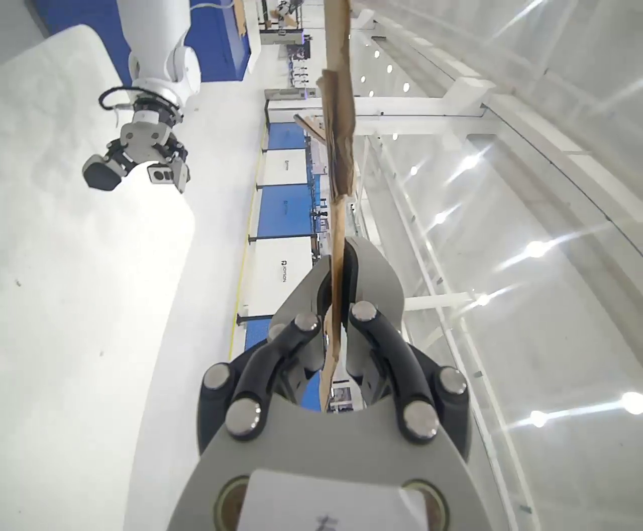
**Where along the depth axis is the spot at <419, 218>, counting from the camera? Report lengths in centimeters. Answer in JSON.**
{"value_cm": 582.7}

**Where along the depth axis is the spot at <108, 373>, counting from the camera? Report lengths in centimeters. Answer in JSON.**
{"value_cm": 44.6}

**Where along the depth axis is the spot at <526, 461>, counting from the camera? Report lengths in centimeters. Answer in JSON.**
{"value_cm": 332.4}

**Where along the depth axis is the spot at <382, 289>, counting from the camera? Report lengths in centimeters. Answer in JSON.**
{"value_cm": 10.0}

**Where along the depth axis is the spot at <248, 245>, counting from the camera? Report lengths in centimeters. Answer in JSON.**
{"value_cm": 443.3}

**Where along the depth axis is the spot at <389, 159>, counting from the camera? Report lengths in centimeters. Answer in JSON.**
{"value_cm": 666.8}

